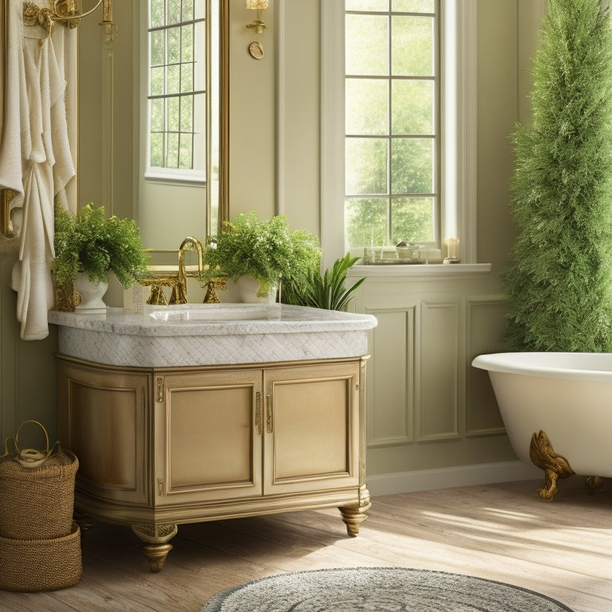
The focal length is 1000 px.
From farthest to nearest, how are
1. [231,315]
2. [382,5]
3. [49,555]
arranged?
[382,5] → [231,315] → [49,555]

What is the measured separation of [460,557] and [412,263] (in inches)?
63.5

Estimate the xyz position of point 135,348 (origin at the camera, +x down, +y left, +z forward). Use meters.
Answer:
(0.14, 0.57, 3.36)

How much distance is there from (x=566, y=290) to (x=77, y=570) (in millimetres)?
2491

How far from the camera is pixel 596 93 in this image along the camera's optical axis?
447cm

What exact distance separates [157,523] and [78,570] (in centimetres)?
30

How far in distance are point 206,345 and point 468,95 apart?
209 centimetres

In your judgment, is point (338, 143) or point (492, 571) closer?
point (492, 571)

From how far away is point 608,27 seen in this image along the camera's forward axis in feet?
14.8

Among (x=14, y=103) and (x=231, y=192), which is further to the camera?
(x=231, y=192)

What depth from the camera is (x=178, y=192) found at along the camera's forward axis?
13.5ft

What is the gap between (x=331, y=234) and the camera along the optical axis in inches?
177

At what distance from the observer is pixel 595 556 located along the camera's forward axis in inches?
142

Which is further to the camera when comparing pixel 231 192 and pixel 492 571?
pixel 231 192

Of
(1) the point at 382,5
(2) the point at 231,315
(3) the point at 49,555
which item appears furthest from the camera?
(1) the point at 382,5

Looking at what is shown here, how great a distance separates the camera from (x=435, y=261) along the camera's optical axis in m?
4.84

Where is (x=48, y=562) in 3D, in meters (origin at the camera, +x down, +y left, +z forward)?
(0.85, 0.85, 3.28)

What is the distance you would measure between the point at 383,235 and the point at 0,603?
248 cm

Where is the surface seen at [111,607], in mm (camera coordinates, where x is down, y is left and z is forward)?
(938, 604, 3100)

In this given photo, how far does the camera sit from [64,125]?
3738 mm

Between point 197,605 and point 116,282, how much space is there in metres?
1.43

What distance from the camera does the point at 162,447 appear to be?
3365 millimetres

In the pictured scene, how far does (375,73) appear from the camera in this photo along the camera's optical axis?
4742mm
